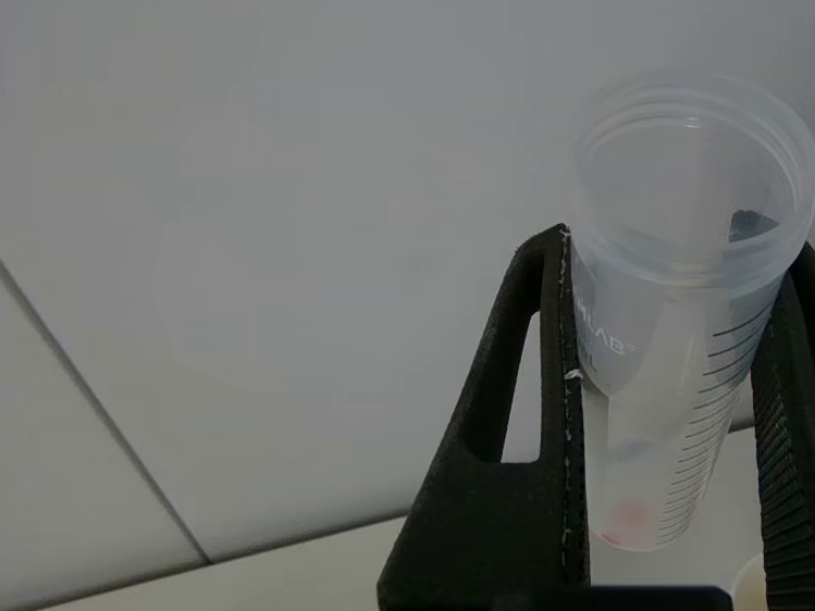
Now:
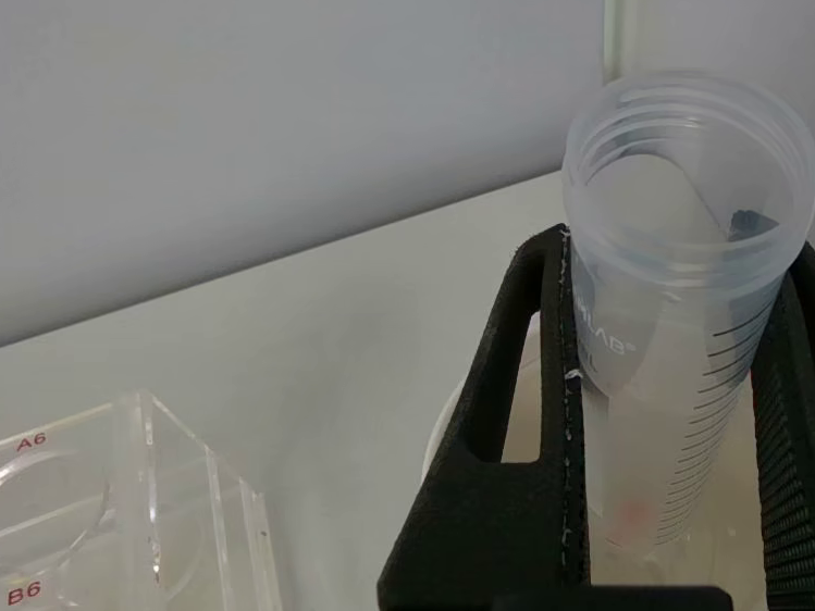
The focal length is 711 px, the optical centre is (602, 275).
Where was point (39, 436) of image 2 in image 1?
hidden
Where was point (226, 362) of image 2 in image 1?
hidden
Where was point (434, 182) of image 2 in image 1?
hidden
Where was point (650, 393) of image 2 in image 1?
moved
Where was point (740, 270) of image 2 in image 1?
moved
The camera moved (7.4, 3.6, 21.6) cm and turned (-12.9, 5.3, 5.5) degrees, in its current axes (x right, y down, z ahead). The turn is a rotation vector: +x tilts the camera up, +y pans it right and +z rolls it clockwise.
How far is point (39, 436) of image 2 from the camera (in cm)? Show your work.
Same point in image 1: hidden, so can't triangulate
Estimated depth ~ 16.9 cm
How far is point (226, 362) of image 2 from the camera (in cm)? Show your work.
Same point in image 1: hidden, so can't triangulate
Estimated depth ~ 26.3 cm
